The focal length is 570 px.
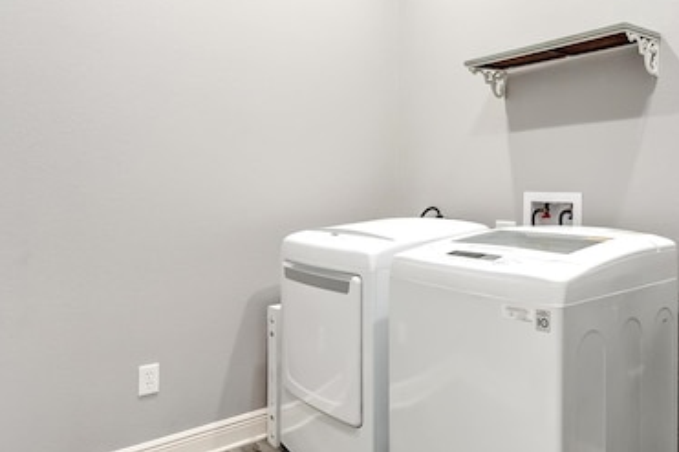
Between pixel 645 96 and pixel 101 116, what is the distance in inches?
74.9

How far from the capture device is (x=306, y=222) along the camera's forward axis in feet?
8.68

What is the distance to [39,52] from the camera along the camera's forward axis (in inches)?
81.8

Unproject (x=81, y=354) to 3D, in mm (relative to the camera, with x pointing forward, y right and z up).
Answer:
(2215, -875, -438)

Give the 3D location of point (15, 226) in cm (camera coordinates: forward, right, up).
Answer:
(209, -104, 1)

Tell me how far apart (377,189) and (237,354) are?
100 cm

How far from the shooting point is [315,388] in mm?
2088

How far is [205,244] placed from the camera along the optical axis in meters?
2.42

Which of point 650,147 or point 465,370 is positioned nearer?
point 465,370

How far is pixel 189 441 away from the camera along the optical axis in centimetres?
242

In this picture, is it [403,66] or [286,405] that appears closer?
[286,405]

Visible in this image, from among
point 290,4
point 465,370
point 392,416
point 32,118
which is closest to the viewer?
point 465,370

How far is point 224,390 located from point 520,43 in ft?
6.14

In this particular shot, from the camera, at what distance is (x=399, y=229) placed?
2.08m

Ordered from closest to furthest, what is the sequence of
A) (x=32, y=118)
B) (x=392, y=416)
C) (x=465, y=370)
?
1. (x=465, y=370)
2. (x=392, y=416)
3. (x=32, y=118)

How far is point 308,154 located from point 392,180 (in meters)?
0.50

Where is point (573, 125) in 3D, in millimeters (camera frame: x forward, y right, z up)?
(2003, 878, 377)

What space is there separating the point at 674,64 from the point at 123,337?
84.5 inches

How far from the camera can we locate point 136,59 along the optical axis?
7.33ft

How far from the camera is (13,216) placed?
6.83ft

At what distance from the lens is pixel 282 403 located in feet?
7.77

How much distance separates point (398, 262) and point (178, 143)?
1108mm

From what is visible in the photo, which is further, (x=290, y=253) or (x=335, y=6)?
(x=335, y=6)
